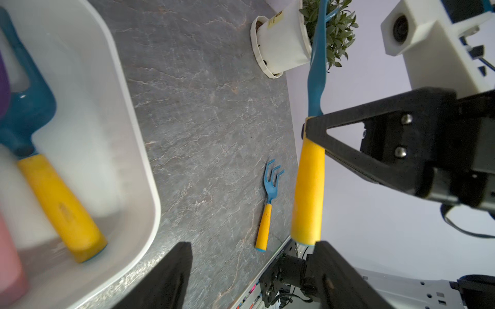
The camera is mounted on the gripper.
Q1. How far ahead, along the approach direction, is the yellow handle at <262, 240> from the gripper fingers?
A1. 204 mm forward.

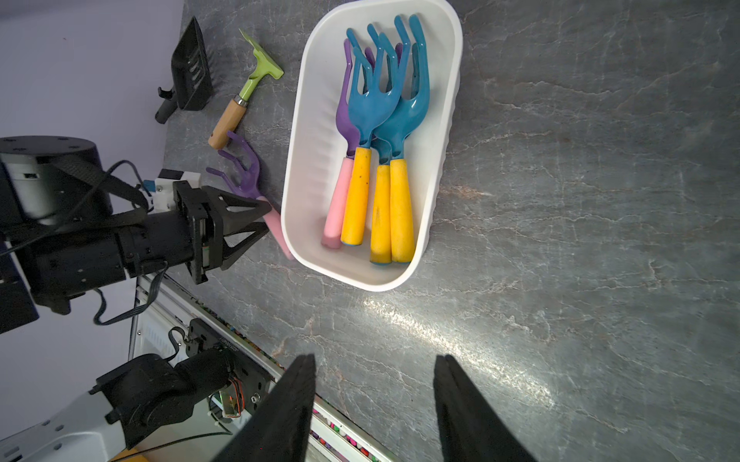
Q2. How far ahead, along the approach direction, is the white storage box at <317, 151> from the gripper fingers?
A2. 245 mm forward.

